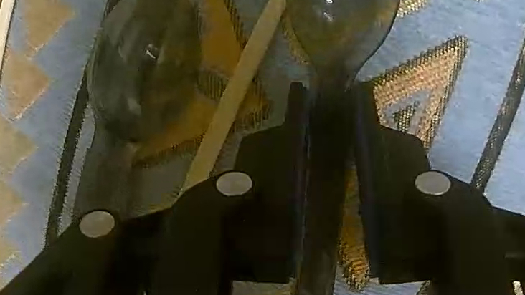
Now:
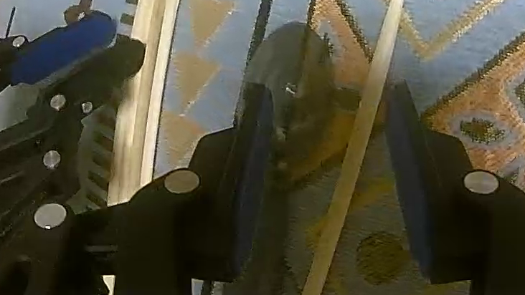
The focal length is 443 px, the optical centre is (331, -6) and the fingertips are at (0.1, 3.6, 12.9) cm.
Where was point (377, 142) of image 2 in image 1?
[235, 139]
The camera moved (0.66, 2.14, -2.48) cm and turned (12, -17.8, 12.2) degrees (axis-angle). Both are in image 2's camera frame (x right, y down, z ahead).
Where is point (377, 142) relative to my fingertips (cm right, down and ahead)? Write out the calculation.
In image 1: (235, 139)
Lens distortion: small
Corrected for the turn = (235, 139) rotated by (-12, 17.8, -12.2) degrees = (418, 253)
Disparity in y = 253 - 142 = 111 px
Pixels from centre = 253 - (-6) = 259 px
Depth = (focal length * move down - pixels from centre * move ahead) / disparity = (443 * 2.14 - 259 * (-2.48)) / 111 = (948.02 - (-642.32)) / 111 = 1590.34 / 111 = 14.3 cm
Right of the camera: about 1.6 cm
Down from the camera: about 5.0 cm
From the fingertips = (right, down, depth) - fingertips = (1.6, 5.0, 14.3) - (0.1, 3.6, 12.9) = (1.5, 1.4, 1.4) cm
Between the fingers? maybe
